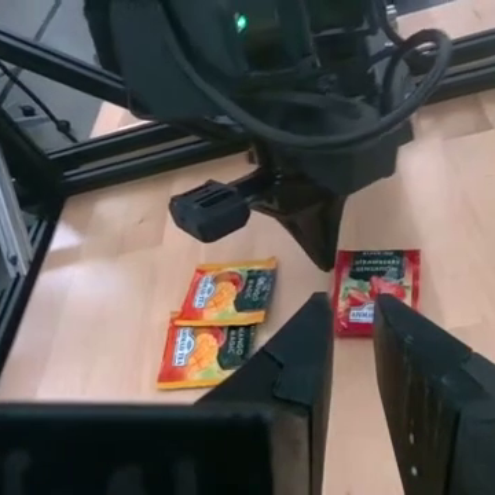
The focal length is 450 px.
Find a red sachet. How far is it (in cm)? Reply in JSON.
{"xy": [371, 272], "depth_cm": 34.9}
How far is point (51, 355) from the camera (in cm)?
38.3
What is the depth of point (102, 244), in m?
0.454
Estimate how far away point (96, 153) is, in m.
0.520
